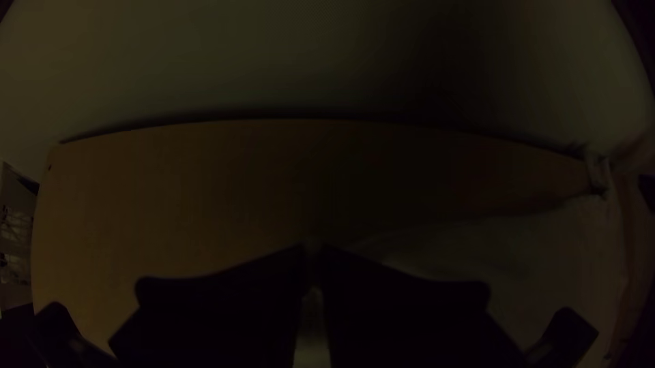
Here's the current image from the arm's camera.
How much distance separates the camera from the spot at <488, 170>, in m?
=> 0.129 meters
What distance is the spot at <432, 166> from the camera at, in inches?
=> 5.0 inches
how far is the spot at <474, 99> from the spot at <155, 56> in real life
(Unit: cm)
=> 22.1 centimeters
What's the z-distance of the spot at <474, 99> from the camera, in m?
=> 0.138 meters
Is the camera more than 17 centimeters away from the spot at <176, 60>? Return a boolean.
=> false
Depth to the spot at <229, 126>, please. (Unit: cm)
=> 13.9 centimeters
